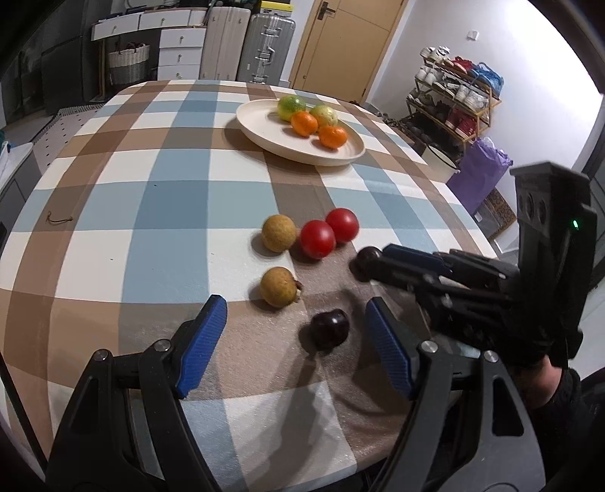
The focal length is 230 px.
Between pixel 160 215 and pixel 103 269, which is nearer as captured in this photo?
pixel 103 269

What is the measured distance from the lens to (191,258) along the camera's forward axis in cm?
17.0

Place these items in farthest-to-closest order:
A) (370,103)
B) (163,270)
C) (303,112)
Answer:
(370,103) > (303,112) > (163,270)

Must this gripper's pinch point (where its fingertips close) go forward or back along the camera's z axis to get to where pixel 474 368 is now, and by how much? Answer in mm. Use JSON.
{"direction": "back", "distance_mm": 70}

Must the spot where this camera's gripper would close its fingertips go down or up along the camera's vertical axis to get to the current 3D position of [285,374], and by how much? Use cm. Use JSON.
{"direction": "down", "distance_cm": 5.6}

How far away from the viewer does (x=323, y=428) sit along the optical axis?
0.372 feet

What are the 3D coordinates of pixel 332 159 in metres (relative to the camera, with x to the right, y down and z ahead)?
(0.047, -0.100, 0.289)

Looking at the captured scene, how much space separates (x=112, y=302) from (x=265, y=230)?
0.136 metres

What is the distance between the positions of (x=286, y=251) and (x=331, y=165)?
0.516 ft

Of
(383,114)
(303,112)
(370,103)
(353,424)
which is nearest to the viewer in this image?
(353,424)

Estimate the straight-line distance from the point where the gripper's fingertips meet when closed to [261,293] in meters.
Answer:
0.047

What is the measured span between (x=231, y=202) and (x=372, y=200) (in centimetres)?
18.1

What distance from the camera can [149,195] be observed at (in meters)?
0.195

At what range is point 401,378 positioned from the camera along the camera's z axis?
0.068 meters

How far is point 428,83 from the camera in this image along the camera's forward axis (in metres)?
1.322

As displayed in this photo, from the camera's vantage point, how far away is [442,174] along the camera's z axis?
1263mm

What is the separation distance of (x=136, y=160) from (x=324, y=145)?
278 millimetres

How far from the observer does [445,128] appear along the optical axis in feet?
4.408

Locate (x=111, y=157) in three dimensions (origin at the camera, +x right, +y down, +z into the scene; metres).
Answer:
(-0.237, -0.102, 0.214)

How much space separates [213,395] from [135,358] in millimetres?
72

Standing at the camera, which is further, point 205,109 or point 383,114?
point 383,114

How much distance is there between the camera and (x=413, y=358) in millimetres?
69

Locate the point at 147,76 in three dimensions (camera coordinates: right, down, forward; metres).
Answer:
(-1.269, -1.361, 1.308)

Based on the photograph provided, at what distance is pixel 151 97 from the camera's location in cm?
36.1

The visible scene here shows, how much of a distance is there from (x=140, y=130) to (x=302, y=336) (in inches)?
13.96

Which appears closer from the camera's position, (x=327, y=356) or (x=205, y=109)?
(x=327, y=356)

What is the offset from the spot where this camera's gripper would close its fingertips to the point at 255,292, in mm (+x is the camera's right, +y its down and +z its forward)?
(-31, 7, 39)
